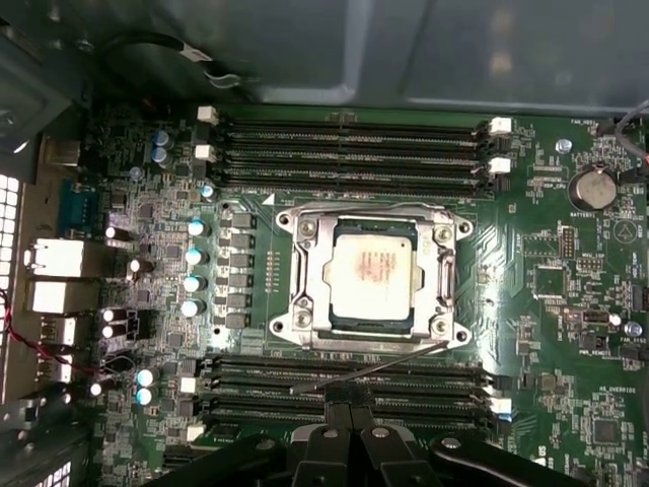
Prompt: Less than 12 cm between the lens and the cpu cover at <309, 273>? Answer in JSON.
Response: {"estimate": false}

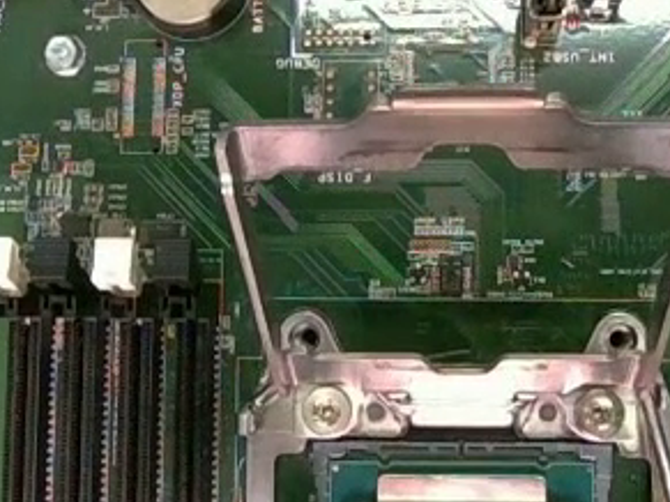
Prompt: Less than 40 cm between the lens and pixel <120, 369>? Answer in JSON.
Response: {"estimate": true}

